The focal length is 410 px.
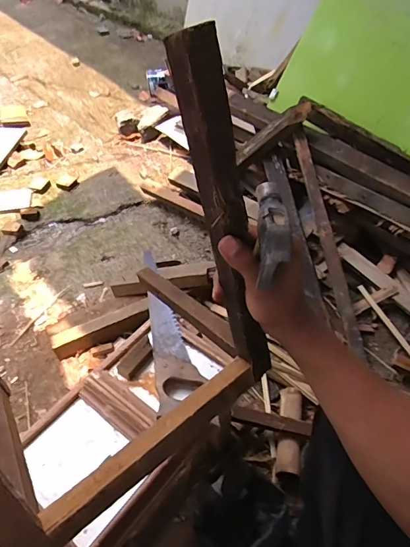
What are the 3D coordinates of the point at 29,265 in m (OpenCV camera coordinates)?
(-0.551, -0.026, 1.288)

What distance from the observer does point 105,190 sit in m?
1.498

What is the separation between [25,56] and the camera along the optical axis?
230.3 centimetres

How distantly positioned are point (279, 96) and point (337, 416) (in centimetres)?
137.8

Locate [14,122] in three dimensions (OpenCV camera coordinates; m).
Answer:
(-0.859, -0.680, 1.849)

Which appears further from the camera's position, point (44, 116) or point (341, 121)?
point (44, 116)

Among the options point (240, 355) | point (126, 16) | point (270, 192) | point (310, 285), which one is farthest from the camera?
point (126, 16)

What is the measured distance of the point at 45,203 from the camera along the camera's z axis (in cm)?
148.2

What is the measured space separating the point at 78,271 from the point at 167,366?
2.187 feet

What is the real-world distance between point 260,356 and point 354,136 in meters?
1.061

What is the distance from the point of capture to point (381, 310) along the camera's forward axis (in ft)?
3.587

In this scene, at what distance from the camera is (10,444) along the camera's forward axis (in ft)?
1.460

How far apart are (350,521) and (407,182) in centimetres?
92.3

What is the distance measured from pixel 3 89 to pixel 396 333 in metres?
2.116

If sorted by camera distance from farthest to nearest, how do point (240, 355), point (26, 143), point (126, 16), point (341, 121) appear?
point (126, 16) > point (26, 143) > point (341, 121) > point (240, 355)

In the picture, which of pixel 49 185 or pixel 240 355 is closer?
pixel 240 355

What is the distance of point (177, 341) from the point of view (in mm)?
738

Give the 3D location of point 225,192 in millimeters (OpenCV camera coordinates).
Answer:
(17, -66, 331)

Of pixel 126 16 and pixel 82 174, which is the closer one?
pixel 82 174

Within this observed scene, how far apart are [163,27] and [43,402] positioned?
208.6 cm

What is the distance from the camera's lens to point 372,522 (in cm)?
39.6

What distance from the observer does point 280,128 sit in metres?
1.158

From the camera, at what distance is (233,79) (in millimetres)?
1759
